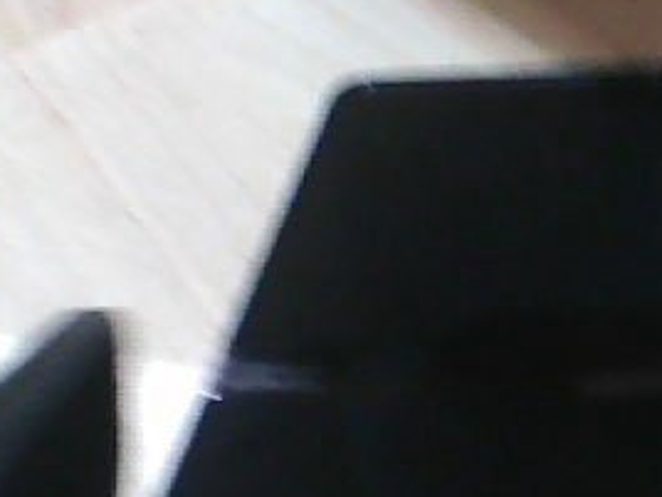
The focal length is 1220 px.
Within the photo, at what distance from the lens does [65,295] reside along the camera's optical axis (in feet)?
0.801

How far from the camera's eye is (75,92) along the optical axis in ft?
0.989

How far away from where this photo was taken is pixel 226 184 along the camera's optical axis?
261 millimetres

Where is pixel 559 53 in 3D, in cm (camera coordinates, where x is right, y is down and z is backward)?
(5.3, -4.5, -27.7)

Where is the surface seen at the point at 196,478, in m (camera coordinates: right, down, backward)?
(-0.020, 0.034, -0.196)

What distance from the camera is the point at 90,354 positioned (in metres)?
0.105

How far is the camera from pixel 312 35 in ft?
0.990

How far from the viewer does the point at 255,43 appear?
1.000 feet

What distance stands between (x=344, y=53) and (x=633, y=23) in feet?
0.230

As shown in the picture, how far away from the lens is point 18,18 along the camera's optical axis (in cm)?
31.3

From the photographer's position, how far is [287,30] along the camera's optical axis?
0.306m

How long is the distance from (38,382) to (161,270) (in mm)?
144

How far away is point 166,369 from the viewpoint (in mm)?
206

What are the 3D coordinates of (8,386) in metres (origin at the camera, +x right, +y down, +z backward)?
(-0.024, 0.010, -0.100)
